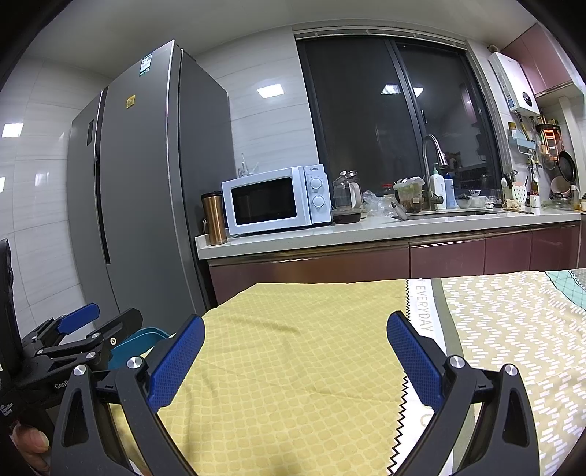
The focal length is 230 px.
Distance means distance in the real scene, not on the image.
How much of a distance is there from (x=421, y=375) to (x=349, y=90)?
61.88 inches

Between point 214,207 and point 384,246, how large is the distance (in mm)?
625

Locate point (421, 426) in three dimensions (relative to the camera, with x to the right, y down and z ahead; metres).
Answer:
(0.106, 0.146, 0.124)

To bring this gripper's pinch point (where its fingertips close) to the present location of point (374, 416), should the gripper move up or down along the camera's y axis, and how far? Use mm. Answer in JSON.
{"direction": "down", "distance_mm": 109}

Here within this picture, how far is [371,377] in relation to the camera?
0.203 metres

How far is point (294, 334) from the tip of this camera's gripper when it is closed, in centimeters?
20.2

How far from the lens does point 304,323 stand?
0.340 metres

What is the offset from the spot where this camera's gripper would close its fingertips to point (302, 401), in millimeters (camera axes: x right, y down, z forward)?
(5, 109, 57)

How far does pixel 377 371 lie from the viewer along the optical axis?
0.210 metres

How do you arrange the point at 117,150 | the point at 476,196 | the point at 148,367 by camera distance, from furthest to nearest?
the point at 476,196
the point at 117,150
the point at 148,367

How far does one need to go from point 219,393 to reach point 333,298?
0.269 m

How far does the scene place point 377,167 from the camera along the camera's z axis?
4.104ft

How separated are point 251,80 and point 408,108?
1.050 metres

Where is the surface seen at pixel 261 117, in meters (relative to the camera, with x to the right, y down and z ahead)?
(-0.207, -0.817, 1.170)

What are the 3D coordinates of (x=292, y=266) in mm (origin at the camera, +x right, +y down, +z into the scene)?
(-11, 47, 754)

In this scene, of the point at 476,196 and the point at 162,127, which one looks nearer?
the point at 162,127

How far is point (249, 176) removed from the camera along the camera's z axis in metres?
0.901

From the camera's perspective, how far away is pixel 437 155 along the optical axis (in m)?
0.850

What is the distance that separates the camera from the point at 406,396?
0.539 ft

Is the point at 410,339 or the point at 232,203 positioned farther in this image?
the point at 232,203

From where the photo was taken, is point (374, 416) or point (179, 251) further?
point (179, 251)

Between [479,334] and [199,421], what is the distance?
34.7 cm

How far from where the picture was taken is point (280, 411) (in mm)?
175

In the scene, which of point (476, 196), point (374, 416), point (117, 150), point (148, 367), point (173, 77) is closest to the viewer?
point (148, 367)

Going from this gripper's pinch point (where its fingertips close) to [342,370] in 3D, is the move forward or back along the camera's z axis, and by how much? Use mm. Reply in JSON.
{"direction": "forward", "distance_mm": 93}

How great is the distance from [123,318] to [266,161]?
4.080 ft

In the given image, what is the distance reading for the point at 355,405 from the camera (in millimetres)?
170
